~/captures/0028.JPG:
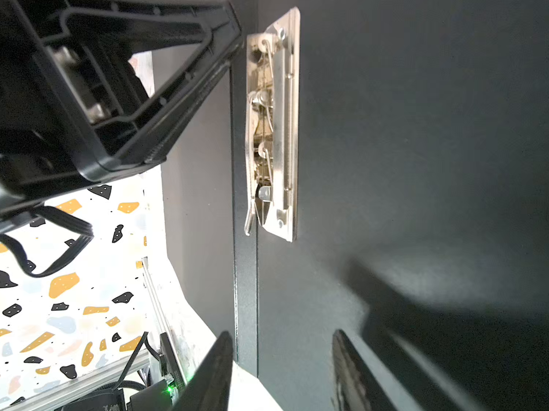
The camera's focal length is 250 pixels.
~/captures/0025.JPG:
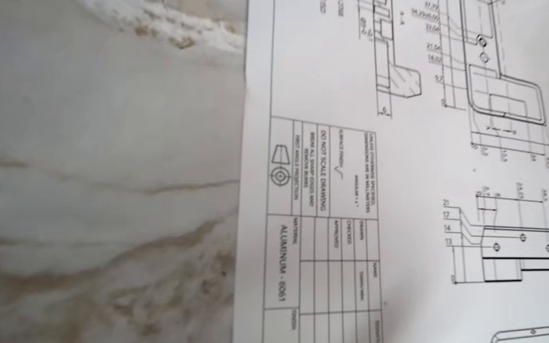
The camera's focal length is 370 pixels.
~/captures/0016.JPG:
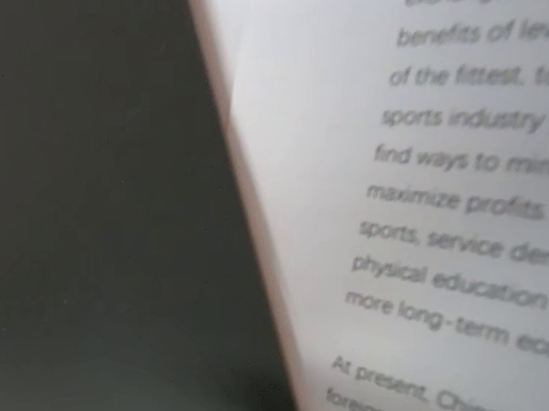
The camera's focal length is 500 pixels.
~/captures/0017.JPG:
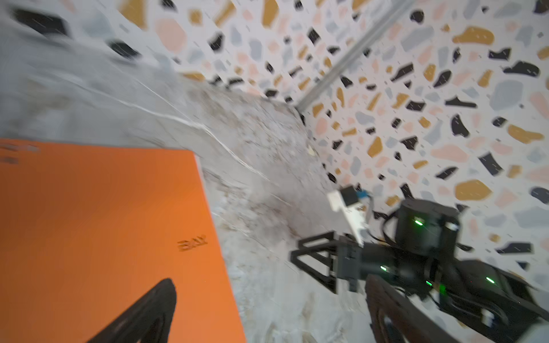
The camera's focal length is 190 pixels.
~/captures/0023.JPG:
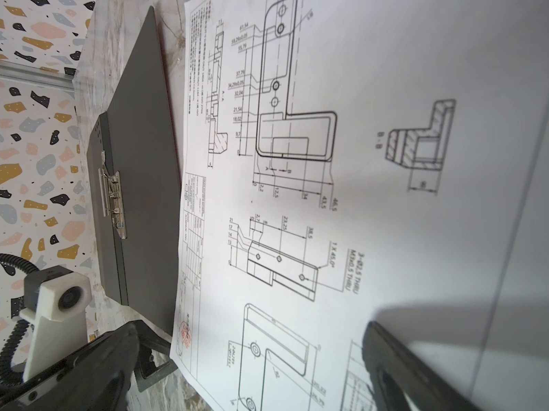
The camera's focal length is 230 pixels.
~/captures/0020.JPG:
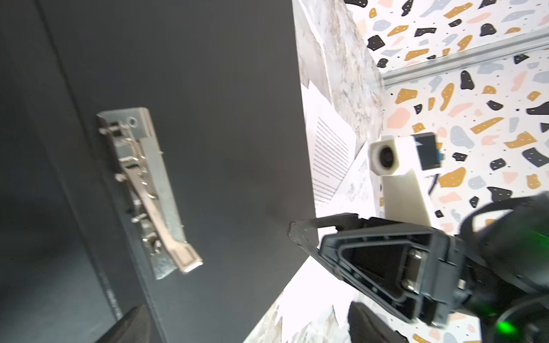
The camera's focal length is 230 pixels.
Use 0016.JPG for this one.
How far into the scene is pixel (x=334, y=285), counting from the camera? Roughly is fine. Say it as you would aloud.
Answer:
ten centimetres
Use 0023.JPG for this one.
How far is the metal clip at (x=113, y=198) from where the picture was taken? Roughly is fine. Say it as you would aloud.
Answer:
thirty-five centimetres
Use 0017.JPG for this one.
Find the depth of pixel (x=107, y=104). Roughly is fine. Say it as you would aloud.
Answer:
twenty-nine centimetres
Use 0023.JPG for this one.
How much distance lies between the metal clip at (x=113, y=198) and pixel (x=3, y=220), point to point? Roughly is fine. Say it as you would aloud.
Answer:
fifty centimetres
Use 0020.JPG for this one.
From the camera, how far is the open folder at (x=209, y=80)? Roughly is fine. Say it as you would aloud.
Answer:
eighteen centimetres
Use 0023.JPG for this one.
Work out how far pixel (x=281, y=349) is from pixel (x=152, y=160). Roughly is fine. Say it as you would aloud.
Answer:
twenty-one centimetres
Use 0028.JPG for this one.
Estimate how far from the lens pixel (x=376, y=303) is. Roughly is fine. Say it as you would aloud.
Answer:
nine centimetres
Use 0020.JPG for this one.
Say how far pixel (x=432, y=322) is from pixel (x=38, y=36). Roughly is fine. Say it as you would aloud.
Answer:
twenty-eight centimetres
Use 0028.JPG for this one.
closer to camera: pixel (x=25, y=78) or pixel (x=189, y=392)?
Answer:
pixel (x=189, y=392)
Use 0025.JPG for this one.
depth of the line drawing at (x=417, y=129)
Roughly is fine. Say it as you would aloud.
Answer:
fourteen centimetres
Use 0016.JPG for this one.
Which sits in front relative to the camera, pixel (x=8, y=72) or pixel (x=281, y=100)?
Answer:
pixel (x=281, y=100)
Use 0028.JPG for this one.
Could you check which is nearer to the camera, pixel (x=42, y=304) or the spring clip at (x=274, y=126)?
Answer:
the spring clip at (x=274, y=126)
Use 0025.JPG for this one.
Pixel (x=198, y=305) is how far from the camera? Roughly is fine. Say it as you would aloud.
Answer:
eleven centimetres
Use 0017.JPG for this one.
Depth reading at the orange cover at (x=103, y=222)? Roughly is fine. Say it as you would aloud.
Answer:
twenty-three centimetres
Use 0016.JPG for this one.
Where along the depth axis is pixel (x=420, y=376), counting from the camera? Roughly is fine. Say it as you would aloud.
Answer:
nine centimetres
